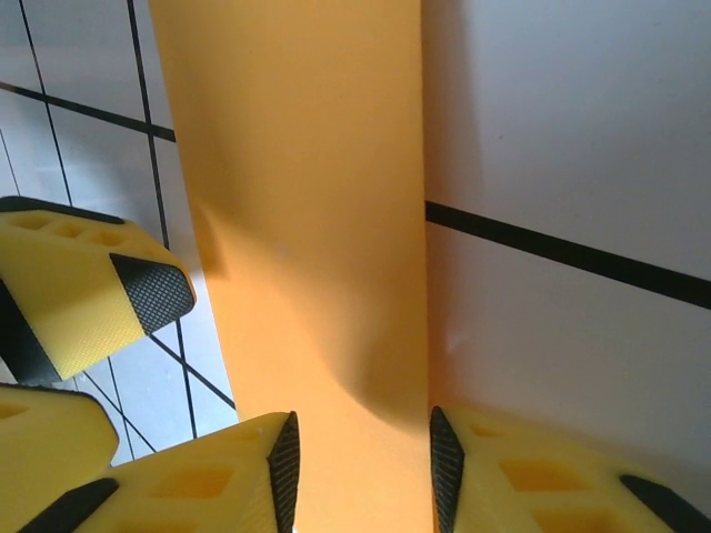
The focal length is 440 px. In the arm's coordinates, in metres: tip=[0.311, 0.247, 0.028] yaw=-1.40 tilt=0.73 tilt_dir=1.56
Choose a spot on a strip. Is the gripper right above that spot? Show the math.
Strip: pixel (690, 289)
Where the gripper would land: (409, 396)
Offset right in the image: about 0.047 m
Offset up in the image: about 0.040 m
Image right, in the arm's axes = (cos(yaw), sin(yaw)) = (cos(-1.40), sin(-1.40)) = (0.170, -0.985)
Image up, in the arm's axes = (-sin(yaw), cos(yaw)) = (0.985, 0.170)
Move = offset right * image right + offset up * image up = 0.047 * (0.170, -0.985) + 0.040 * (0.985, 0.170) = (0.047, -0.039) m
Goal = tip + move = (0.311, 0.247) + (0.047, -0.039) = (0.358, 0.208) m
Length of the move = sqrt(0.047^2 + (-0.039)^2) = 0.061 m
Lined up (within 0.02 m)? 0.061 >= 0.02, so no
